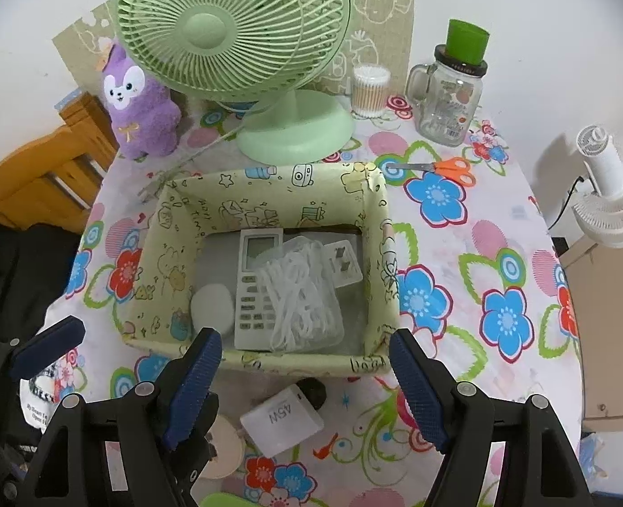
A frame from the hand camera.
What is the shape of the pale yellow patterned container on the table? Roughly rectangular, with an open top.
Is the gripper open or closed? The gripper is open.
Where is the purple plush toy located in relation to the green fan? The purple plush toy is next to the green fan, on its left side.
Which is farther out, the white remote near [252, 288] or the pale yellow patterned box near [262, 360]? white remote
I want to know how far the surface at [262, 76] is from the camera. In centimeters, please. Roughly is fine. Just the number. 21
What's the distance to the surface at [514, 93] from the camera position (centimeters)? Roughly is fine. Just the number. 38
